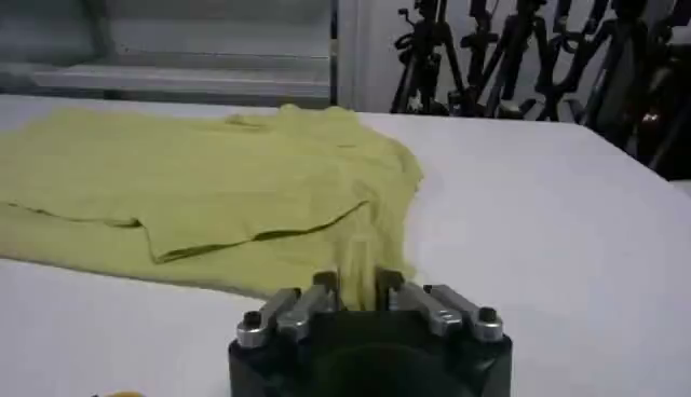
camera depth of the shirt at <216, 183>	336 mm
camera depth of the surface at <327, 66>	1182 mm
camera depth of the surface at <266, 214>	288 mm
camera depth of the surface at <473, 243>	270 mm
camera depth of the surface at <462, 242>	271 mm
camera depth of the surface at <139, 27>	1293 mm
